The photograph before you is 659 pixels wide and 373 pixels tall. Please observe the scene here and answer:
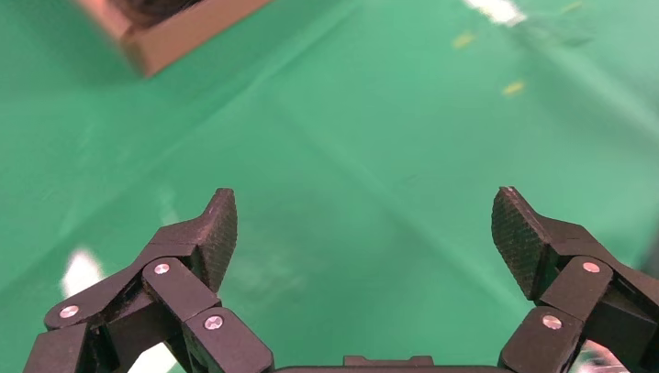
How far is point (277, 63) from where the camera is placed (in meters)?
0.32

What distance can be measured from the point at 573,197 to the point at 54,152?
0.40 m

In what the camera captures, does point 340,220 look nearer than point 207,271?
No

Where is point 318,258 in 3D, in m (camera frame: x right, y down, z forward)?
(-0.007, 0.051, 0.286)

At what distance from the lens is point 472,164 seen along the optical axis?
0.32 m

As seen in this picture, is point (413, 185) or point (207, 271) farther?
point (413, 185)

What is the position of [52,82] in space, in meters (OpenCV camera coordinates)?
(-0.206, -0.078, 0.300)

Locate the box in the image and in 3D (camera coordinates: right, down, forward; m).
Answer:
[217, 24], at (-0.089, -0.128, 0.314)

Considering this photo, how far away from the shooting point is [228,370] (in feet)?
0.25

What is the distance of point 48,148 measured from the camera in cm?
28.3

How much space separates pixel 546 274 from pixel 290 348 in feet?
0.64

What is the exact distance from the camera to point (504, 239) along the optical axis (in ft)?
0.47

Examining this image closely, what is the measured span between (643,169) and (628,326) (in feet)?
1.06

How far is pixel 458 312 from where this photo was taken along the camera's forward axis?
0.29m

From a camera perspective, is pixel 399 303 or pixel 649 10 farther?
pixel 649 10

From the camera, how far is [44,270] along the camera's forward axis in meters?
0.26

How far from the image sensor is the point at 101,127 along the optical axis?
292 mm

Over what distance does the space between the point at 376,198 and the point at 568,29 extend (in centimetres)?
26.2
